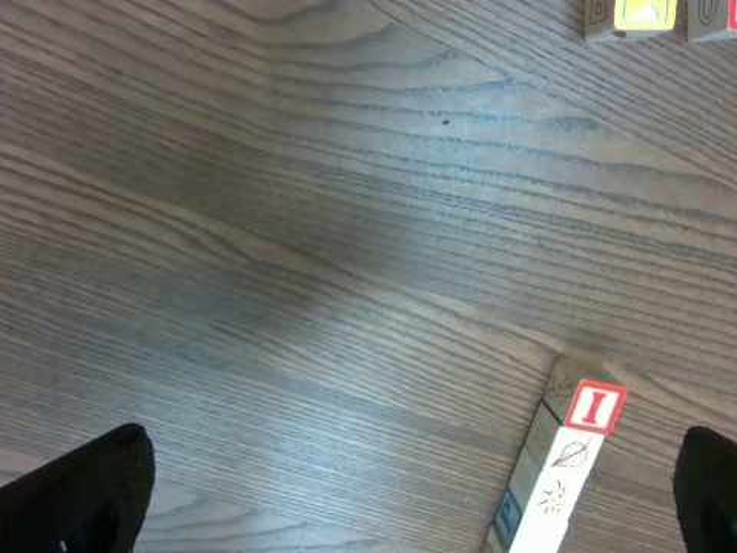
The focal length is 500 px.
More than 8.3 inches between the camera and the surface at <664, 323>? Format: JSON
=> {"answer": true}
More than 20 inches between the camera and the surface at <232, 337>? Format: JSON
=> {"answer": false}
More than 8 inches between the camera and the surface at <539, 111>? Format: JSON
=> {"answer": true}
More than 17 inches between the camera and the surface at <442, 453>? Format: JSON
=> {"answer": false}
